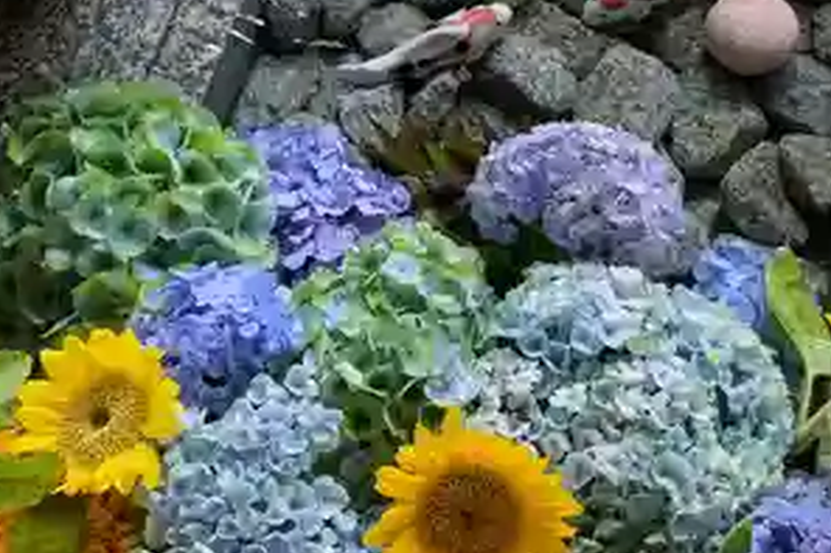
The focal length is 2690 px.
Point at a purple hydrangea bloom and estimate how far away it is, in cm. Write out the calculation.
Location: (585, 197)
Opposite edges: (481, 167), (689, 225)
Size in pixels = √((689 - 481)² + (225 - 167)²) = 216 px
Real size ≈ 12.1 cm
Distance from the camera = focal length × real size / size in pixels = 2690 × 12.1 / 216 = 150.7 cm
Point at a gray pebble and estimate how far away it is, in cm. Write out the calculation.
Location: (630, 94)
Opposite edges: (582, 82), (677, 102)
Size in pixels = √((677 - 582)² + (102 - 82)²) = 97 px
Real size ≈ 6.0 cm
Distance from the camera = focal length × real size / size in pixels = 2690 × 6.0 / 97 = 166.4 cm
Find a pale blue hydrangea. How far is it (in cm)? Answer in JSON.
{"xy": [635, 422], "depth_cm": 136.9}
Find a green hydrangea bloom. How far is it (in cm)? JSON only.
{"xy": [102, 209], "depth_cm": 146.2}
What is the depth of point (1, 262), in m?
1.464
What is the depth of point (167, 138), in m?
1.498
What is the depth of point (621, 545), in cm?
136.3
